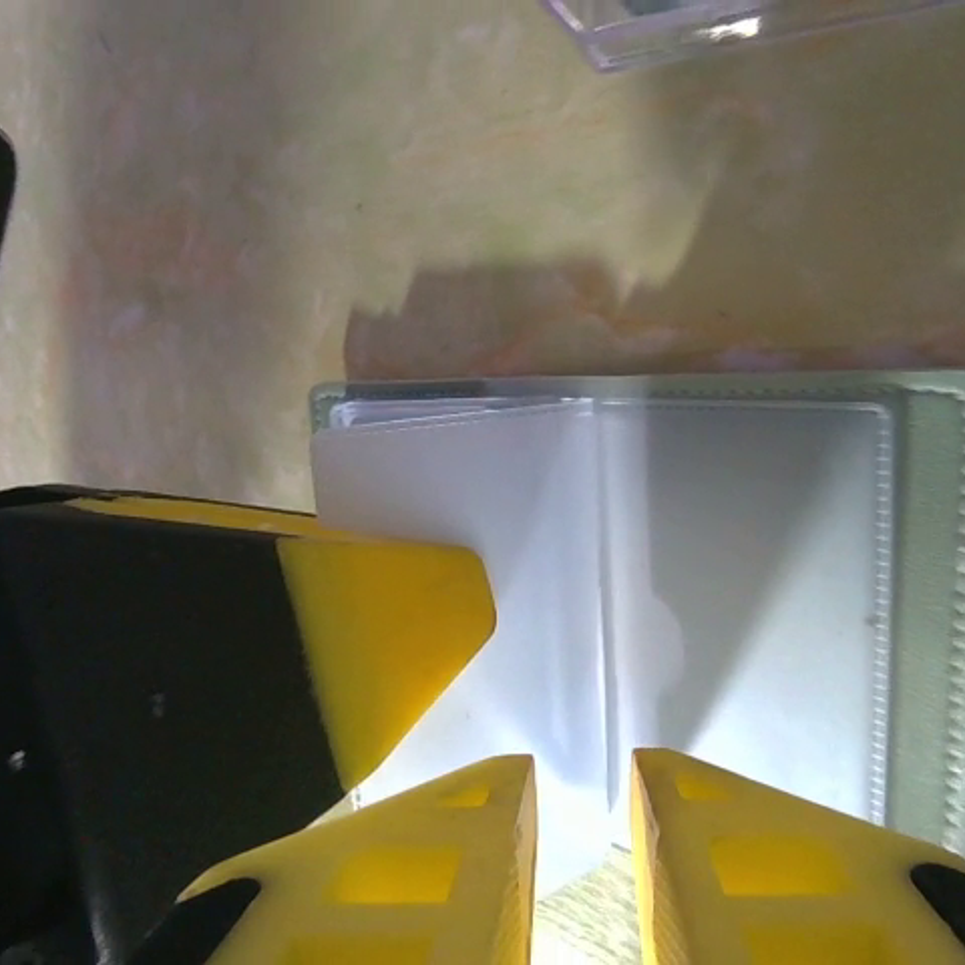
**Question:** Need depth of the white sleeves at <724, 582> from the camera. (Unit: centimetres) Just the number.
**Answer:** 13.9

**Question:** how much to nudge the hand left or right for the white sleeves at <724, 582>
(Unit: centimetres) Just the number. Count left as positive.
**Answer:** -2.6

